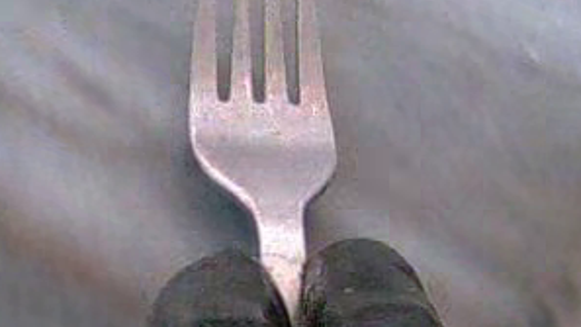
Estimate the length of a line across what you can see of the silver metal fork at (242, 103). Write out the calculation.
True size: about 2.3 cm
Endpoints: (191, 110), (325, 93)
Apparent size = sqrt((325 - 191)^2 + (110 - 93)^2) = 135 px
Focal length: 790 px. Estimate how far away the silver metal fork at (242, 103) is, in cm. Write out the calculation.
Distance from the camera = focal length * true size / apparent size = 790 * 2.3 / 135 = 13.5 cm
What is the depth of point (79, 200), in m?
0.124
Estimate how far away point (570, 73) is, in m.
0.159
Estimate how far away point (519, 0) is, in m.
0.170
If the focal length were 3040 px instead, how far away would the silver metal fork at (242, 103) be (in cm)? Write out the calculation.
Distance from the camera = focal length * true size / apparent size = 3040 * 2.3 / 135 = 51.8 cm
